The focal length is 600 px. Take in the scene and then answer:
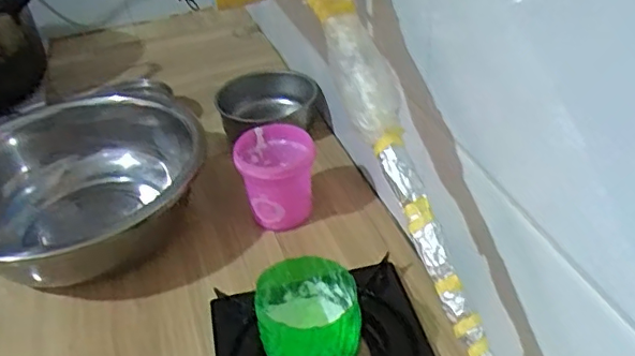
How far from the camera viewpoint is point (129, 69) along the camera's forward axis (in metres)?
1.112

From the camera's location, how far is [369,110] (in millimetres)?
477

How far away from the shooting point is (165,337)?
638 millimetres

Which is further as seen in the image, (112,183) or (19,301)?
(112,183)

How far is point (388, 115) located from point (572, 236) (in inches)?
6.99

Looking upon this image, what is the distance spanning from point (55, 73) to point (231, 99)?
15.31 inches

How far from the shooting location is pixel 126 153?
0.825m

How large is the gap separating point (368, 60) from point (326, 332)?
0.232m

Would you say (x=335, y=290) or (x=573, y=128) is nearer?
(x=573, y=128)

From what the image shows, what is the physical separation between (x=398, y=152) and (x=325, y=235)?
0.978 ft

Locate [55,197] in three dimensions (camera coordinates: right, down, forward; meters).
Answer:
(-0.359, 0.027, 0.826)

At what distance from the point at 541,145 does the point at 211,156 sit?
515mm

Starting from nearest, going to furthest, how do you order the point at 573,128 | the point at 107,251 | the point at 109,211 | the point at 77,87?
the point at 573,128
the point at 107,251
the point at 109,211
the point at 77,87

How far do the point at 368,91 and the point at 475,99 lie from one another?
10.4 cm

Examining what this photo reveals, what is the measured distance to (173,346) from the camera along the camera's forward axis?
0.631 meters

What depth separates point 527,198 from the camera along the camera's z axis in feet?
1.653

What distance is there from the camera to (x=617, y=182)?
1.550 feet

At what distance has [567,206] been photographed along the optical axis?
487 mm

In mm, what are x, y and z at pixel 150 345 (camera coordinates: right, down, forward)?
(-175, 176, 634)

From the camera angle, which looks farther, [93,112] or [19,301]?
[93,112]

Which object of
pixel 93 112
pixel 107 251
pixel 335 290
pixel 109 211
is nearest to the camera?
pixel 335 290

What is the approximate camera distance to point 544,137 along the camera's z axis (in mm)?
497

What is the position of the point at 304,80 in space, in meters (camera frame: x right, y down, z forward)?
(-0.021, -0.155, 0.964)
